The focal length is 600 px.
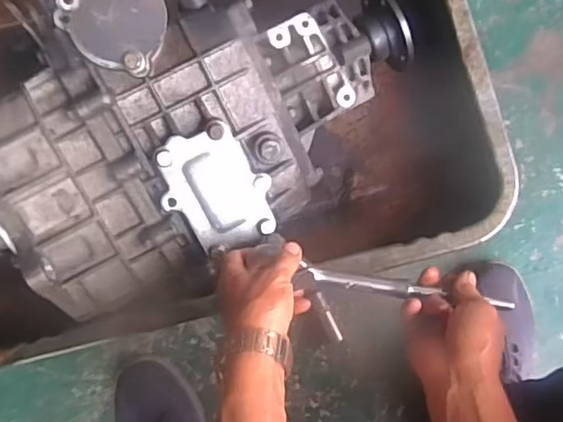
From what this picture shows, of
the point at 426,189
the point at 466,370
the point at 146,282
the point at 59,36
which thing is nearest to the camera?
the point at 466,370

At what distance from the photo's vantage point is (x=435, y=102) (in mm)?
705

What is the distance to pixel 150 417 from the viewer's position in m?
0.677

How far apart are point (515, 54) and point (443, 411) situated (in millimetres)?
486

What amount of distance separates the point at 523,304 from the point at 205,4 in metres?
0.474

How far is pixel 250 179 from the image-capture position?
58.7cm

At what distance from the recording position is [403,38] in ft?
2.070

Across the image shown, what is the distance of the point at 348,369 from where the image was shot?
71.9 centimetres

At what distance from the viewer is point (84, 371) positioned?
72.7 cm

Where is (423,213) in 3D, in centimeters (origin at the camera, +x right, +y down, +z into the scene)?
(16.9, 0.3, 71.0)

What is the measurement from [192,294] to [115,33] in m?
0.267

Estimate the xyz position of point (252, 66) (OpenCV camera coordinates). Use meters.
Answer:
(-0.028, -0.140, 0.590)

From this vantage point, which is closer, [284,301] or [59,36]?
[284,301]

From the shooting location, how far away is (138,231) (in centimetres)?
58.9

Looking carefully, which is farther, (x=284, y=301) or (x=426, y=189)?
(x=426, y=189)

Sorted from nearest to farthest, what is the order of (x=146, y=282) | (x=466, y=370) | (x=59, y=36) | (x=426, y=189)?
(x=466, y=370)
(x=59, y=36)
(x=146, y=282)
(x=426, y=189)

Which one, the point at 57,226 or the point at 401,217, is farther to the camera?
the point at 401,217

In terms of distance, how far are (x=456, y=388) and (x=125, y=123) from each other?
1.220 ft

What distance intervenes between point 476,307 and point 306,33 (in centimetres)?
31.9

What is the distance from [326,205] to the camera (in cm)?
72.0

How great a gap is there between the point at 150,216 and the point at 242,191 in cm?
9.1

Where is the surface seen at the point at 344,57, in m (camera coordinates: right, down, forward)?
(0.064, -0.156, 0.612)

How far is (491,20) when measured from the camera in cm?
75.0
